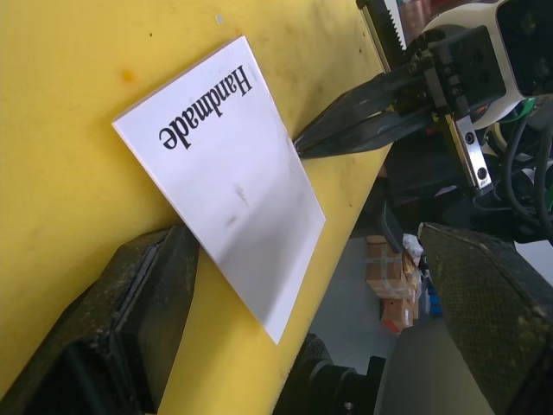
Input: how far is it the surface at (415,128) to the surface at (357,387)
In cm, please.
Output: approx. 21.2 cm
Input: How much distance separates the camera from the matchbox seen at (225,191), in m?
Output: approx. 0.102 m
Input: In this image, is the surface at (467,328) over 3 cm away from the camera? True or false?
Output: true
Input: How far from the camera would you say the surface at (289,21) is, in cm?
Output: approx. 16.8 cm
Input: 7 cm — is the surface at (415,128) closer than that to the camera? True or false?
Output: false
